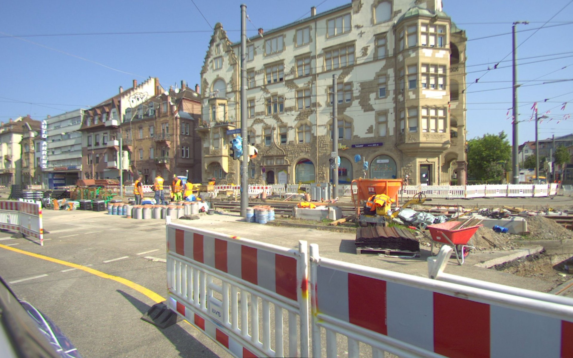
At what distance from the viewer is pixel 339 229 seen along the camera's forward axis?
911 centimetres

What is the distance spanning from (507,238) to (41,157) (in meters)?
90.4

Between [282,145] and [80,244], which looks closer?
[80,244]

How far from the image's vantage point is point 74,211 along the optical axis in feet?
55.9

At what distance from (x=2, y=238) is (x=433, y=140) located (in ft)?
90.7

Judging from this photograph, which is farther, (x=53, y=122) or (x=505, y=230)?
(x=53, y=122)

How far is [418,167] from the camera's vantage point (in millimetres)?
26524

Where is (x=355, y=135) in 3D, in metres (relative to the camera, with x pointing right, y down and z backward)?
(7.29, -4.08, -29.56)

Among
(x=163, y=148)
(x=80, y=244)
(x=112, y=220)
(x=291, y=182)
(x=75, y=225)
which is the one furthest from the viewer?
(x=163, y=148)

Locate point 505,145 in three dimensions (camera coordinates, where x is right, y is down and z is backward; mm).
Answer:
(38135, -5405, -50832)

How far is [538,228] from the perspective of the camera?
288 inches

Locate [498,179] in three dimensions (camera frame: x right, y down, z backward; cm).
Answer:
(3273, 15, -4509)

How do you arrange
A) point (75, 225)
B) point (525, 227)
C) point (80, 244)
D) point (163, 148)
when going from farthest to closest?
point (163, 148) → point (75, 225) → point (80, 244) → point (525, 227)

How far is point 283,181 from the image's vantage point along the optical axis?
113ft

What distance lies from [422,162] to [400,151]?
213 cm

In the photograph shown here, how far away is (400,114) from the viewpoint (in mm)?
27048

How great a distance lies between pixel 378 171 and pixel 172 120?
103 feet

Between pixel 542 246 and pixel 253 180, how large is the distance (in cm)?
3182

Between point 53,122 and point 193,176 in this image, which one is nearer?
point 193,176

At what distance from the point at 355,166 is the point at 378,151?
259cm

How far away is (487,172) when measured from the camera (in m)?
46.4

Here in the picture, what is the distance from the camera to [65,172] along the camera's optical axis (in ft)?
211

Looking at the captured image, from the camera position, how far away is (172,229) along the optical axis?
1012cm
